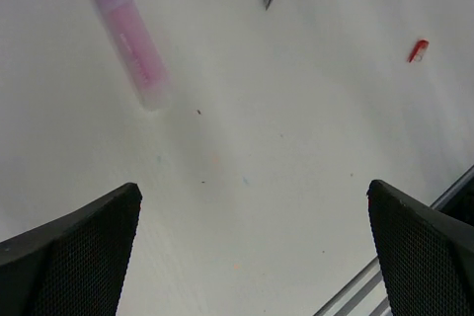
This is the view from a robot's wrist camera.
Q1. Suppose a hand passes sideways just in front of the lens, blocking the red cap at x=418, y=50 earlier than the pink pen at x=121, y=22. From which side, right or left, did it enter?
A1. right

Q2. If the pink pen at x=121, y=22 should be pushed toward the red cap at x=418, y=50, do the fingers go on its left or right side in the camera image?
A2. left

